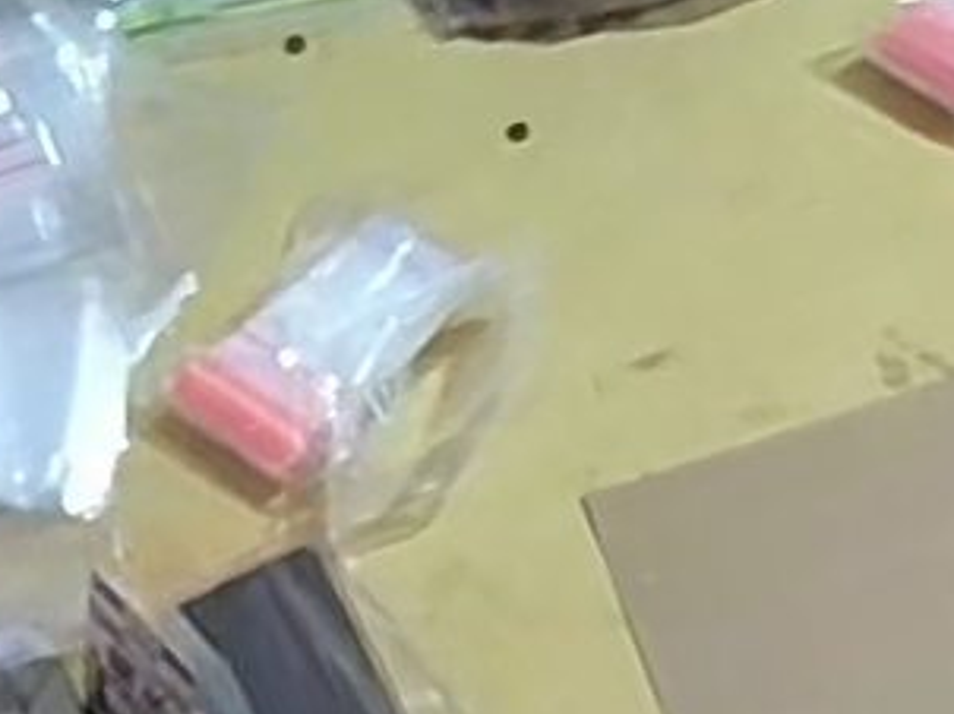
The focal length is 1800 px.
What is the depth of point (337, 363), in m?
0.725
